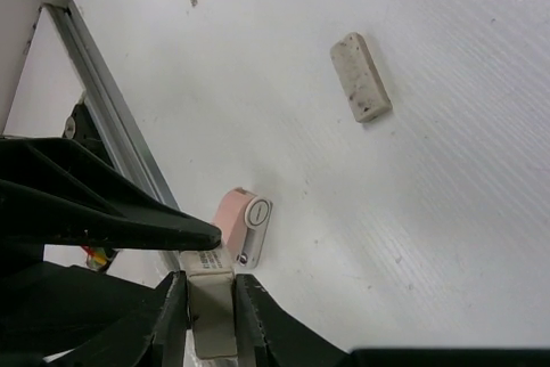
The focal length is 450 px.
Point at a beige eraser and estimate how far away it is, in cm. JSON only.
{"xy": [354, 66], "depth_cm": 27.5}
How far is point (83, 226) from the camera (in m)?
0.143
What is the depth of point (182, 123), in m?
0.419
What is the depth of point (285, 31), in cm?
32.7
